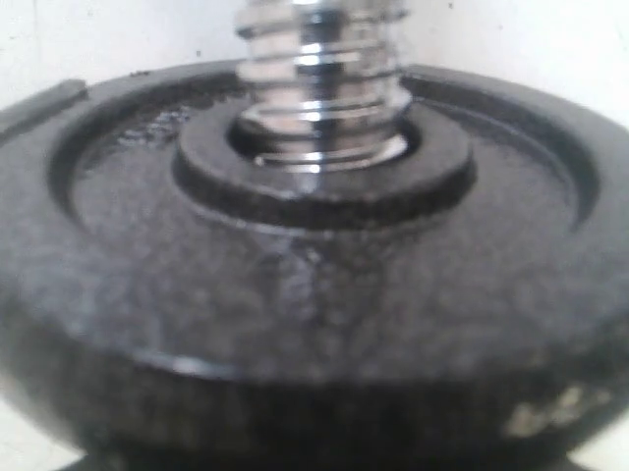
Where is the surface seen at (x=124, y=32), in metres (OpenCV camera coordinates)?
(-0.041, -0.040, 0.106)

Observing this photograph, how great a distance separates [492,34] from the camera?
114 millimetres

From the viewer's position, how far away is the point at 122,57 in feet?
0.355

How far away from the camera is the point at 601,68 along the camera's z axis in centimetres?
11.9

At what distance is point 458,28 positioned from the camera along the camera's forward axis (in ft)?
0.372

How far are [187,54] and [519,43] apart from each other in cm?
7.7

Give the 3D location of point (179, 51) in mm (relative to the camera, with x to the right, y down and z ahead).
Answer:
(-30, -36, 109)

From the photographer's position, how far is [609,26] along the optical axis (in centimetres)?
11.7

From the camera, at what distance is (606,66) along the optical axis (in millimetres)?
119

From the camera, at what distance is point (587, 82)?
0.394 ft

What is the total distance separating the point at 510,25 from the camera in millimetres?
114

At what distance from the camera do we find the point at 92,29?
0.106 meters

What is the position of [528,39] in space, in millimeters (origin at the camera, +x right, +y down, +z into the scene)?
(51, -41, 115)
